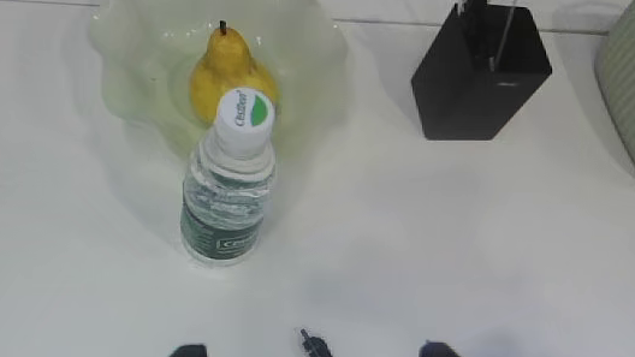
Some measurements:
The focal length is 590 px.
Query: Would you say the bottle cap at pixel x=247, y=112 is wider than 55 millimeters? Return a boolean.
Result: False
Query: Need to know the nearer one: the pear at pixel x=225, y=69 or the bottle cap at pixel x=247, y=112.
Result: The bottle cap
